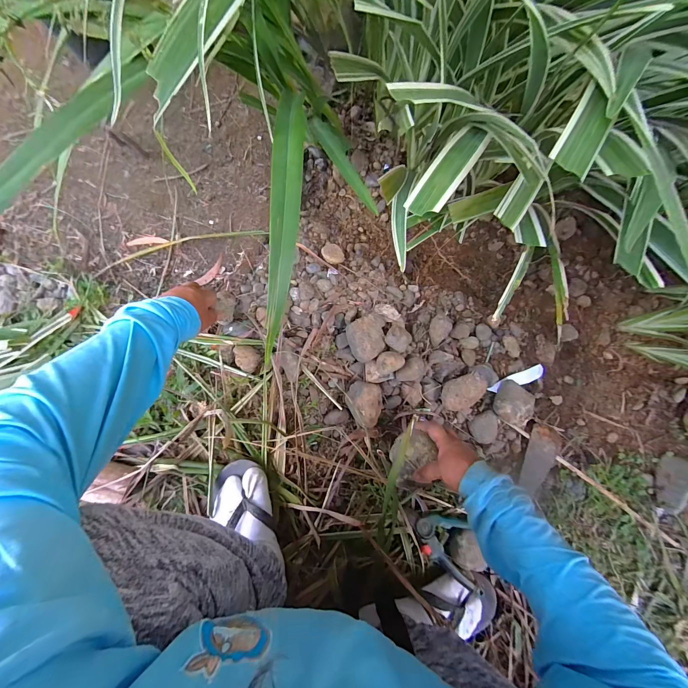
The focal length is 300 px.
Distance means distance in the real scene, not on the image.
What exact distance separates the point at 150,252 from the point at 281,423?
39.3 cm

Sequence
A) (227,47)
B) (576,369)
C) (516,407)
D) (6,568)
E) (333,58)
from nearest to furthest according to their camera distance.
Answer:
(6,568) < (333,58) < (227,47) < (516,407) < (576,369)

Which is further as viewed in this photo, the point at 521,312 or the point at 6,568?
the point at 521,312

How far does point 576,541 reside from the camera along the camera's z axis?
0.563 metres

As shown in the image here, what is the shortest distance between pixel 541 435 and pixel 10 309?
3.215ft

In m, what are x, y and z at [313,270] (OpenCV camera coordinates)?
(-0.057, -0.139, 0.573)

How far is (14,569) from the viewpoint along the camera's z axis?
0.465 ft

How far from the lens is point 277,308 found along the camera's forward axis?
279 mm

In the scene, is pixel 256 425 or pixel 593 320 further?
pixel 593 320

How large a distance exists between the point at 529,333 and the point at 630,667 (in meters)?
0.459

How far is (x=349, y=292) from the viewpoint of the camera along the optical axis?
576 mm

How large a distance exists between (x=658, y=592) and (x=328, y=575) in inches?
25.28

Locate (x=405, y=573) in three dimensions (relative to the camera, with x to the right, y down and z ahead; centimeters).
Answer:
(10.7, 39.6, 52.4)

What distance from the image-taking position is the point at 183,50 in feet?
0.697

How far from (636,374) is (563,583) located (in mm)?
528

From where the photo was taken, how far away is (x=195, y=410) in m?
0.502

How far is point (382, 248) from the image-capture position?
0.623 metres

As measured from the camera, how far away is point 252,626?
0.713 ft

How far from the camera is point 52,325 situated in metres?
0.526

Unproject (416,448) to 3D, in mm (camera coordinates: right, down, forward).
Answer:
(115, 166, 484)

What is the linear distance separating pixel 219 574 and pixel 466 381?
0.433 m

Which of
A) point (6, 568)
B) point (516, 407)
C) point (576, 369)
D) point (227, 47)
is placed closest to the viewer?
point (6, 568)

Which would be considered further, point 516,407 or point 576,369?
point 576,369
